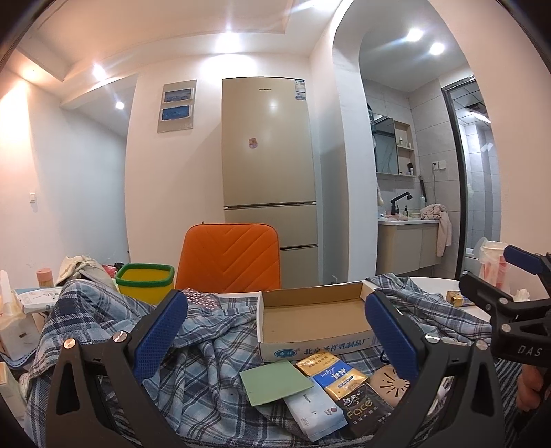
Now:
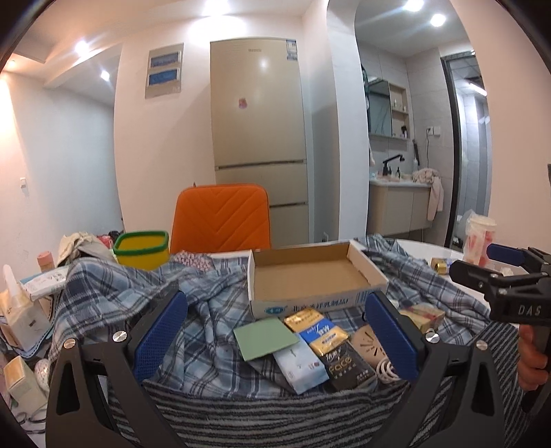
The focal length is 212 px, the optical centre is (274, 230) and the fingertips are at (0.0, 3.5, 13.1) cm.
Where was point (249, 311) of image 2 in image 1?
[258, 353]
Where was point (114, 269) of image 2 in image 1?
[112, 296]
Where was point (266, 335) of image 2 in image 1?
[275, 379]
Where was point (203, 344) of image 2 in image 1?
[206, 385]
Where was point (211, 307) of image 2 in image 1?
[216, 348]
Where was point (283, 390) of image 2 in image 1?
[294, 438]
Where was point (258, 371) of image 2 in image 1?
[266, 417]
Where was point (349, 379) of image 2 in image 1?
[370, 423]
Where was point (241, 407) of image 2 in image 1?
out of view
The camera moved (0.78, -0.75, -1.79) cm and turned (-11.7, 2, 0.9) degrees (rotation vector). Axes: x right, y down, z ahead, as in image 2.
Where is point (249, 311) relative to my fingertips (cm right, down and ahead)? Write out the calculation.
In image 1: (258, 353)
Lens distortion: too large to triangulate
Depth by eye ≈ 34.3 cm
Right of the camera ≈ -4.2 cm
Down from the camera ≈ 13.8 cm
From the fingertips = (right, down, depth) − fingertips = (-4.2, 13.8, 34.3) − (0.0, 3.5, 13.1) = (-4.2, 10.3, 21.2) cm
Between the fingers? no
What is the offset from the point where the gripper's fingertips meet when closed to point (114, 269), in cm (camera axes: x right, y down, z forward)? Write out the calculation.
In image 1: (112, 296)
Lens distortion: too large to triangulate
Depth by eye ≈ 20.2 cm
Right of the camera ≈ -19.6 cm
Down from the camera ≈ 4.8 cm
From the fingertips = (right, down, depth) − fingertips = (-19.6, 4.8, 20.2) − (0.0, 3.5, 13.1) = (-19.6, 1.3, 7.1) cm
Between the fingers? no
